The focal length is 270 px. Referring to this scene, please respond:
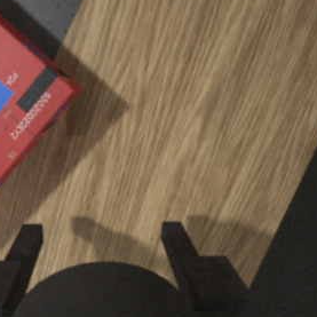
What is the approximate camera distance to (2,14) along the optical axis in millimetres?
159

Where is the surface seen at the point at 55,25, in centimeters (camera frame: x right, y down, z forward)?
(-7.0, -8.9, 16.7)

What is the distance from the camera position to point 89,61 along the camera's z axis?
178mm

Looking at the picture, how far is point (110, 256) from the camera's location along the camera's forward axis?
22.2 cm

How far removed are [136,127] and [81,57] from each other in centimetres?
6.2

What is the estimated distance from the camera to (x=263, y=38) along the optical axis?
0.197 m

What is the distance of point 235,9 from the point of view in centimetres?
18.8

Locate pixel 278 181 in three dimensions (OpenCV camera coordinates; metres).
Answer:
(0.090, 0.017, 0.230)

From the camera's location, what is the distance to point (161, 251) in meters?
0.229

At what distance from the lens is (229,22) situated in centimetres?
19.0

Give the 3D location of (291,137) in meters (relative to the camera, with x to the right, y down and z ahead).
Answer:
(0.095, -0.016, 0.222)

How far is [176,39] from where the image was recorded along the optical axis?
0.186 m

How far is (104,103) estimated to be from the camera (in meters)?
0.188
